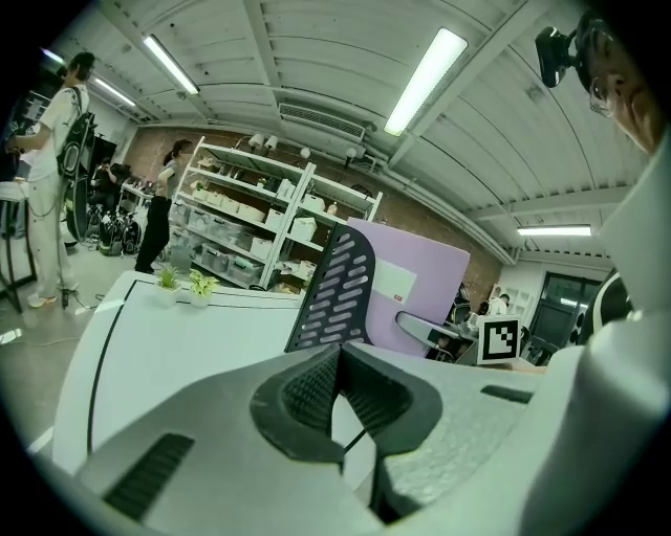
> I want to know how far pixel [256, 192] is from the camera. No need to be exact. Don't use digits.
seven feet
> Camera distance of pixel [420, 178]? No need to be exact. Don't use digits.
nine feet
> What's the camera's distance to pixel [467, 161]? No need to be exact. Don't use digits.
five feet
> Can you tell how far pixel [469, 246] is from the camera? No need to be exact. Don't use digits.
ten feet
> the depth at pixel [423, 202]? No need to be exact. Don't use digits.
eight feet
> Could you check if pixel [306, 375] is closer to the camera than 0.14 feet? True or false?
false
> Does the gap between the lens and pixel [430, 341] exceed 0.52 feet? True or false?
true
